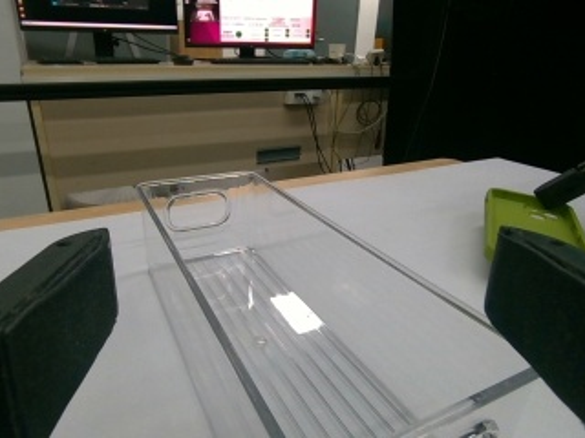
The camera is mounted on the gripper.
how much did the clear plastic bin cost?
I can't tell the clear bin's price from a photo.
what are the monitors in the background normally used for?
displaying computer output
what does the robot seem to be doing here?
It seems to be handling items on a table, possibly putting the green item into the clear bin.
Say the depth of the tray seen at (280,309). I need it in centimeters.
28cm
